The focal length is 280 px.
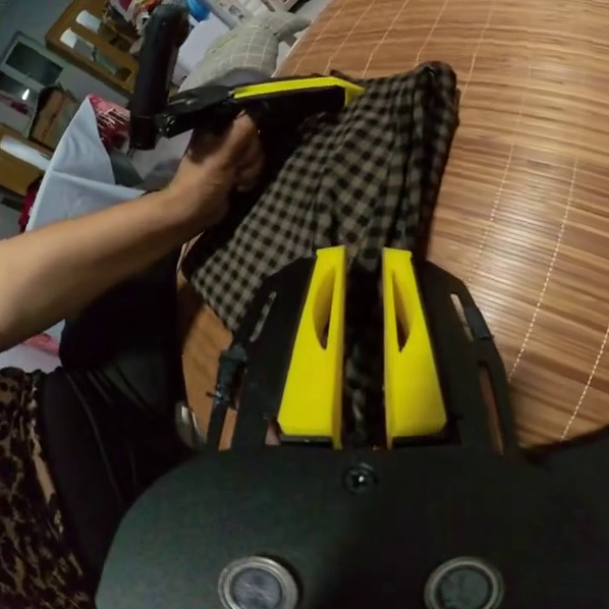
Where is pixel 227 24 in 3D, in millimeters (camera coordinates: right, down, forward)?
(-931, -2609, 1898)

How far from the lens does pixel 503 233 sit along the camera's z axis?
0.21m

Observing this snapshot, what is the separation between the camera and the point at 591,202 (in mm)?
155

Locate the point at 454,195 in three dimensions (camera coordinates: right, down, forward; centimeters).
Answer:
(14.7, -10.8, 24.0)

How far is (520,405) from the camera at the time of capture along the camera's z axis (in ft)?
0.62

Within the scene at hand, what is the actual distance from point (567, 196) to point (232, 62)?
1073 mm

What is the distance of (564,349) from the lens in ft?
0.56

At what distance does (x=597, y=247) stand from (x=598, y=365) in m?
0.10

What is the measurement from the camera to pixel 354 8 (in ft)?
1.22

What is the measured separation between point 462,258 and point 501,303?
56 millimetres

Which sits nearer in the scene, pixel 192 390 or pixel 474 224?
pixel 474 224

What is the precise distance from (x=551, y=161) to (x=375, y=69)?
28.9 cm

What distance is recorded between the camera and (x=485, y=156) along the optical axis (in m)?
0.22

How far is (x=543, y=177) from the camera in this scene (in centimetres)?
18.5

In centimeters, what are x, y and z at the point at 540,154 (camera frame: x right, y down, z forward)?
(22.5, -14.3, 18.6)

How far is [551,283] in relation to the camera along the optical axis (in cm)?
18.1

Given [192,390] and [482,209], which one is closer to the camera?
[482,209]

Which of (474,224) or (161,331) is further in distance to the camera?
(161,331)

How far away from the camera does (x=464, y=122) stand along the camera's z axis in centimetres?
23.6

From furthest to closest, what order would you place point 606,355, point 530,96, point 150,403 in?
point 150,403, point 530,96, point 606,355

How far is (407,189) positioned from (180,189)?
257 mm

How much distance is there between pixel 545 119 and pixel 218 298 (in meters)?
0.45

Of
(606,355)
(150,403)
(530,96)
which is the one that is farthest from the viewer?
(150,403)
